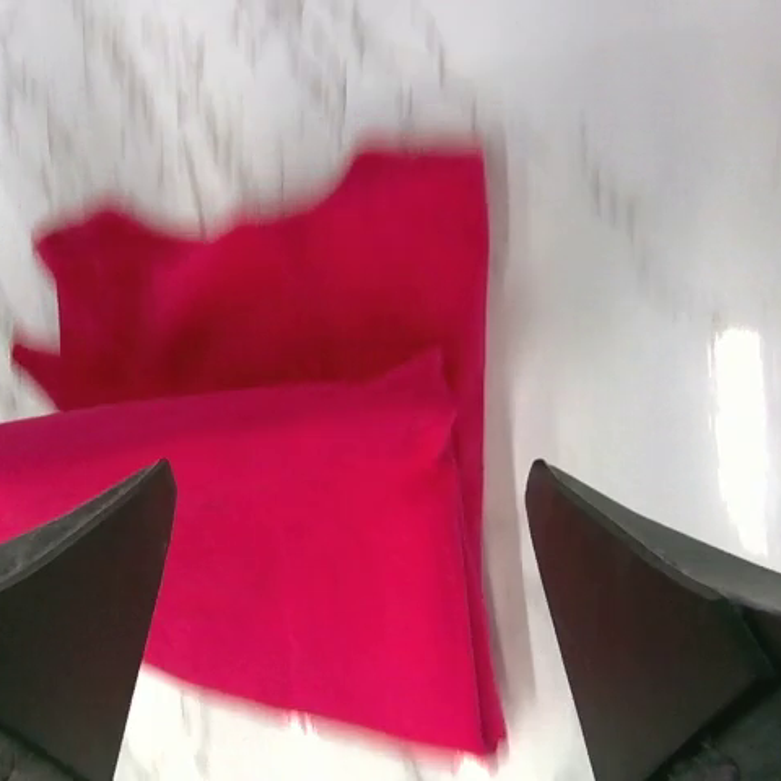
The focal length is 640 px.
[request] The crimson cloth at 335,292: still ahead of the fingertips after they advance 30 centimeters in the direction they face? (Y/N)
[reply] N
[request] hand lined up w/ the crimson cloth at 335,292 to within 2.3 centimeters? (Y/N)
[reply] N
